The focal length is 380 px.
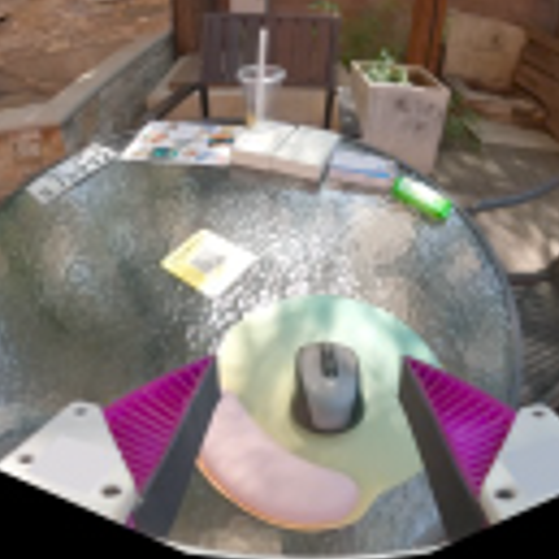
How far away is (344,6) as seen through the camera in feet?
8.815

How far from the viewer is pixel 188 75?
229.1 cm

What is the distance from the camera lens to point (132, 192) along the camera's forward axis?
0.549 meters

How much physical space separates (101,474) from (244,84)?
671 millimetres

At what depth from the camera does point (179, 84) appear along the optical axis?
85.33 inches

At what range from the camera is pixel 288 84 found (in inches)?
47.31

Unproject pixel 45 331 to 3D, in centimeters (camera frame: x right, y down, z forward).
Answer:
(-26.9, 6.9, 37.2)

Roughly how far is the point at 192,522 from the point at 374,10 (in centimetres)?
366.3

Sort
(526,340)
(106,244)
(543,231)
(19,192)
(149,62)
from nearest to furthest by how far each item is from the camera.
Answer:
1. (106,244)
2. (19,192)
3. (526,340)
4. (543,231)
5. (149,62)

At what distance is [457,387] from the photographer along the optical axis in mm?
122

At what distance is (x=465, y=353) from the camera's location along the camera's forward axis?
364 mm

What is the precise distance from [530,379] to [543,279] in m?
0.353

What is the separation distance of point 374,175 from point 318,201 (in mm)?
110

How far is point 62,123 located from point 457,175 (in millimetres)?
2157

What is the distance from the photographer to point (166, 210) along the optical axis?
20.51 inches

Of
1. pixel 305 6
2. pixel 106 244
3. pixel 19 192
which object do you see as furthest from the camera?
pixel 305 6

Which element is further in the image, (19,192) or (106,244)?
(19,192)

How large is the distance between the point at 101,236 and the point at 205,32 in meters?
0.988

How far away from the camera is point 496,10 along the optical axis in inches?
96.93

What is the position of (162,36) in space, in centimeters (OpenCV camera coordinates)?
(-99.4, -190.2, 249.3)

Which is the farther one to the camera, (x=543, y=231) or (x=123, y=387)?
(x=543, y=231)

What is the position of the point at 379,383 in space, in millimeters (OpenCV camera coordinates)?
(92, 101, 343)

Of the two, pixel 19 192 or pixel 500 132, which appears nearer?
pixel 19 192
